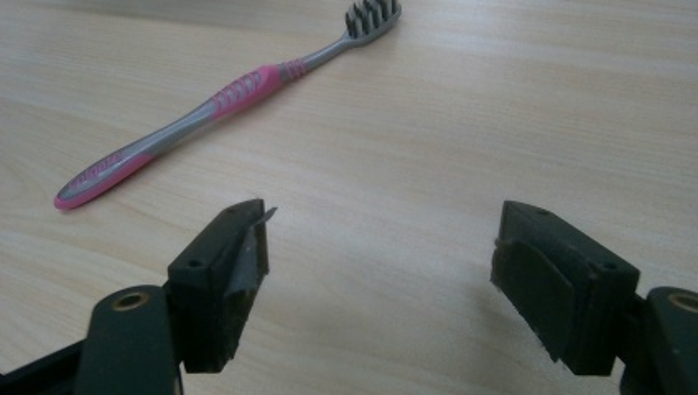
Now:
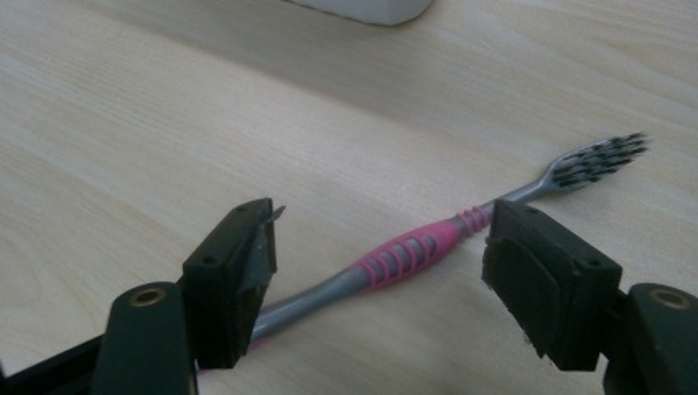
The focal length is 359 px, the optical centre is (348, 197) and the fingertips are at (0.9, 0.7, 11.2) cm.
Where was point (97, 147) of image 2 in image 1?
[43, 83]
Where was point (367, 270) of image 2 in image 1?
[217, 103]
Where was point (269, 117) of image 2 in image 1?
[166, 44]
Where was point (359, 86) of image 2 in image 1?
[227, 15]
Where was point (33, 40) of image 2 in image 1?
[6, 31]
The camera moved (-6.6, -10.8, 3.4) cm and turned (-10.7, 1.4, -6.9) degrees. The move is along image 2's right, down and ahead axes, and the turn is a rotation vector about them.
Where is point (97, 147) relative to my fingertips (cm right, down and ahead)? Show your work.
Match in image 1: (43, 83)
Lens distortion: small
Without the rotation = (43, 83) rotated by (10.7, -1.4, 6.9) degrees = (20, -42)
Parallax in y = -42 - 147 = -189 px
Pixels from centre = -42 - 197 = -239 px
Depth = (focal length * move down - pixels from centre * move ahead) / parallax = (359 * (-10.8) - (-239) * 3.4) / (-189) = (-3877.2 - (-812.6)) / (-189) = -3064.6 / (-189) = 16.2 cm
Right of the camera = (x - centre x) * depth / focal length = (97 - 348) * 16.2 / 359 = -11.3 cm
Down from the camera = (y - centre y) * depth / focal length = (147 - 197) * 16.2 / 359 = -2.3 cm
From the fingertips = (right, down, depth) - fingertips = (-11.3, -2.3, 16.2) - (0.9, 0.7, 11.2) = (-12.2, -3.0, 5.0) cm
Between the fingers? no
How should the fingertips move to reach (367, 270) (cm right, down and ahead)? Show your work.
Match in image 1: (217, 103)
Lens distortion: small
Without the rotation = (217, 103) rotated by (10.7, -1.4, 6.9) degrees = (214, 8)
Parallax in y = 8 - 270 = -262 px
Pixels from centre = 8 - 197 = -189 px
Depth = (focal length * move down - pixels from centre * move ahead) / parallax = (359 * (-10.8) - (-189) * 3.4) / (-262) = (-3877.2 - (-642.6)) / (-262) = -3234.6 / (-262) = 12.3 cm
Right of the camera = (x - centre x) * depth / focal length = (367 - 348) * 12.3 / 359 = 0.7 cm
Down from the camera = (y - centre y) * depth / focal length = (270 - 197) * 12.3 / 359 = 2.5 cm
From the fingertips = (right, down, depth) - fingertips = (0.7, 2.5, 12.3) - (0.9, 0.7, 11.2) = (-0.2, 1.8, 1.1) cm
Between the fingers? no
